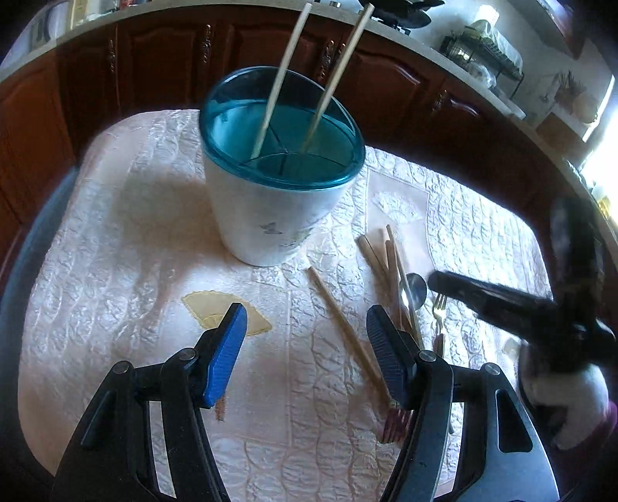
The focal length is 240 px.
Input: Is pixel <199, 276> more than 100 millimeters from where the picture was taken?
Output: yes
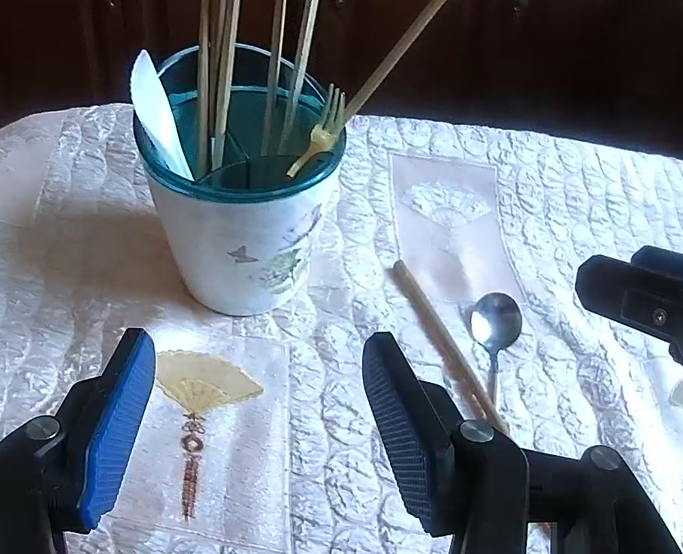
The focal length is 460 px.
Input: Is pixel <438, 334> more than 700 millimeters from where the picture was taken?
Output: no
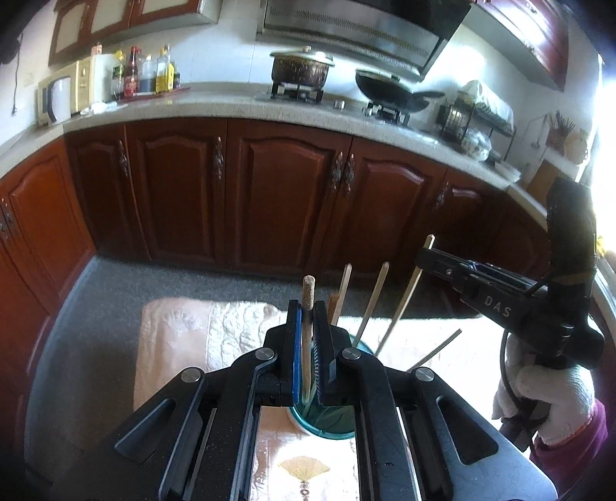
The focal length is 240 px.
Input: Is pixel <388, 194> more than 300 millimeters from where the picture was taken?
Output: yes
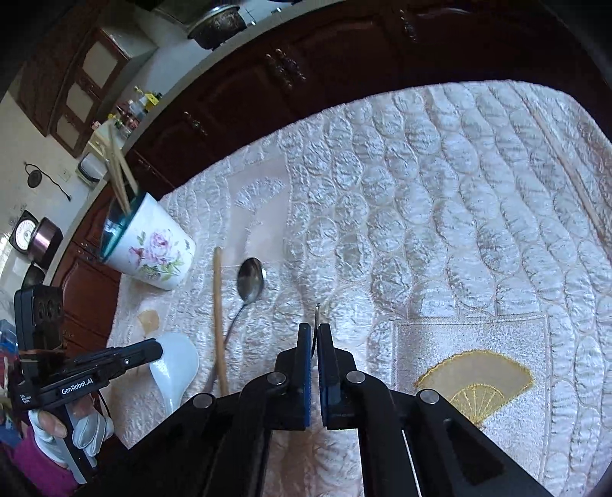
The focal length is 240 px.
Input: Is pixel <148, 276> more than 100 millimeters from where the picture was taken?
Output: yes
